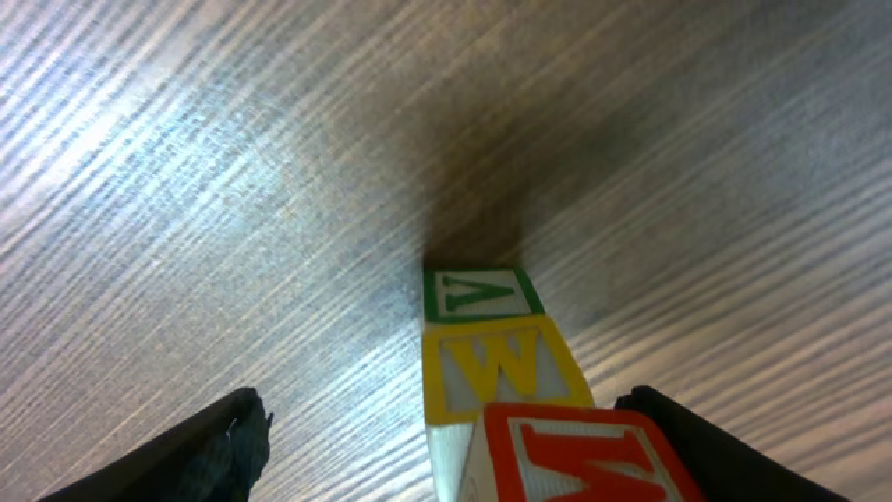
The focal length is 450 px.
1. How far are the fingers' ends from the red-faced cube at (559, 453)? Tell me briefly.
The red-faced cube at (559, 453) is 0.035 m away.
